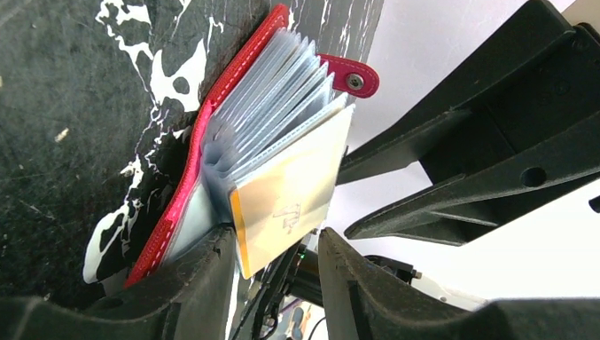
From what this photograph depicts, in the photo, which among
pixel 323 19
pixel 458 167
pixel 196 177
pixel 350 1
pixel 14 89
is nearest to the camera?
pixel 14 89

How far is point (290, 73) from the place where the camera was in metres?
0.141

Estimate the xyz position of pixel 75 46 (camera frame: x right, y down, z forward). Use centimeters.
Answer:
(-4.2, -2.3, 7.1)

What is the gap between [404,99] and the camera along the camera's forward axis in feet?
2.034

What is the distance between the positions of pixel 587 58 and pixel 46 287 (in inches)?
8.42

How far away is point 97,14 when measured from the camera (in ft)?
0.240

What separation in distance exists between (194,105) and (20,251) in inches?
2.59

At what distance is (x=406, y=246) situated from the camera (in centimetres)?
74.3

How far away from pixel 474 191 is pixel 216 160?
113 millimetres

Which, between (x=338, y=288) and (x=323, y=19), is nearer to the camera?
(x=338, y=288)

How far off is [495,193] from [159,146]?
138 mm

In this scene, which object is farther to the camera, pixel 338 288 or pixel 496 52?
pixel 496 52

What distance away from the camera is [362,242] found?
2.544ft

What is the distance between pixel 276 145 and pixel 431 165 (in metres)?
0.131

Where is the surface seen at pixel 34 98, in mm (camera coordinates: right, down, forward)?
(-47, -13, 65)

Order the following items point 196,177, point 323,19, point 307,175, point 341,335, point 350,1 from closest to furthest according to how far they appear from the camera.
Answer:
point 341,335 < point 196,177 < point 307,175 < point 323,19 < point 350,1

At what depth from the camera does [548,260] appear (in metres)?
0.663

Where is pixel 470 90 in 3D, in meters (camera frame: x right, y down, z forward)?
(0.079, -0.037, 0.183)

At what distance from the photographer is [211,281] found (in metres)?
0.098

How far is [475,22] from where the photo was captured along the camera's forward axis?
537 millimetres

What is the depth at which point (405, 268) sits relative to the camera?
0.451 metres

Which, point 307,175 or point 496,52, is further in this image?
point 496,52
